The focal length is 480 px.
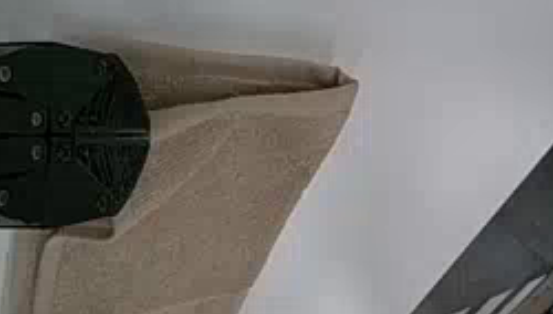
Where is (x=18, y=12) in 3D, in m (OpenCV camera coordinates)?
(-0.108, -0.061, 0.205)

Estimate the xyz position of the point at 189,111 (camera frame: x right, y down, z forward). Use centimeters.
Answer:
(-4.8, -2.5, 26.9)

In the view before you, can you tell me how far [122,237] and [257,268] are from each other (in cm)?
14.2

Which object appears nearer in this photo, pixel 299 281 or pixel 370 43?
pixel 370 43

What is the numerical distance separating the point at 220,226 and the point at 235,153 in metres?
0.070

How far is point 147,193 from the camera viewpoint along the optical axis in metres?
0.293

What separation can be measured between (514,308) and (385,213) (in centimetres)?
657.5

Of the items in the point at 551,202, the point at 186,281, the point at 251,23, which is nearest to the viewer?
the point at 251,23

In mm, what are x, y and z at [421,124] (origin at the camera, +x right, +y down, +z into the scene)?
(124, -27, 401)

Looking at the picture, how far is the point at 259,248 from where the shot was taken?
0.398m

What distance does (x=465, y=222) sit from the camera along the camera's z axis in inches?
23.46

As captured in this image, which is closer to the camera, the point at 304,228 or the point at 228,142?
the point at 228,142

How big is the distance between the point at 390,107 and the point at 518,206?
11.905ft

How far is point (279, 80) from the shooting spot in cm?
29.1

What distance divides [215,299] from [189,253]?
0.246ft

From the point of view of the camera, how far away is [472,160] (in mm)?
491

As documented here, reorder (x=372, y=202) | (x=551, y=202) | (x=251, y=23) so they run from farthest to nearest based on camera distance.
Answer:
(x=551, y=202), (x=372, y=202), (x=251, y=23)

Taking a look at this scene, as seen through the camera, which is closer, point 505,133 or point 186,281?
point 186,281

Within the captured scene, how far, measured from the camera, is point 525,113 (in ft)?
1.565

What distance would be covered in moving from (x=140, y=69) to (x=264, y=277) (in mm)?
259

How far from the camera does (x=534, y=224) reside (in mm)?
4064

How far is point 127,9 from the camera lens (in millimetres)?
224

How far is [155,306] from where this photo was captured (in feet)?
1.234
